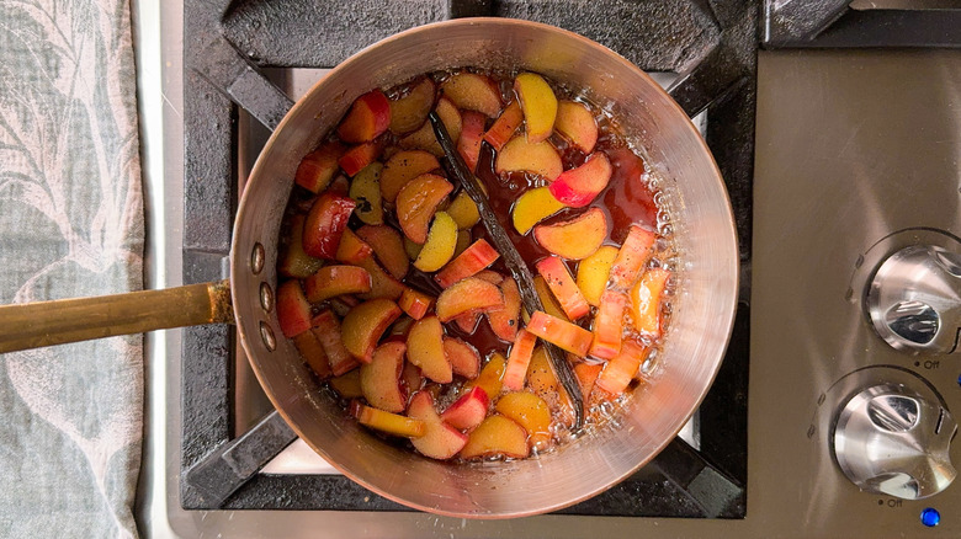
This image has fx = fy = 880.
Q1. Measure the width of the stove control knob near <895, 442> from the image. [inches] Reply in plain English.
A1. Roughly 2.3 inches.

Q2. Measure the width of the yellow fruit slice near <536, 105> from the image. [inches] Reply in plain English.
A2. Roughly 0.6 inches.

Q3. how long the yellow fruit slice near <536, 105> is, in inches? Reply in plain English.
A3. That's around 1.2 inches.

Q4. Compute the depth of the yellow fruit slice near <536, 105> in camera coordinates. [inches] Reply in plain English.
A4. Its depth is about 15.5 inches.

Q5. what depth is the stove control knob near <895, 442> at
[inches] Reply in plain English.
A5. Looks like 14.8 inches.

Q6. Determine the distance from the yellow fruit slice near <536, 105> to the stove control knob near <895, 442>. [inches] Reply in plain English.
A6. Estimated: 8.4 inches.

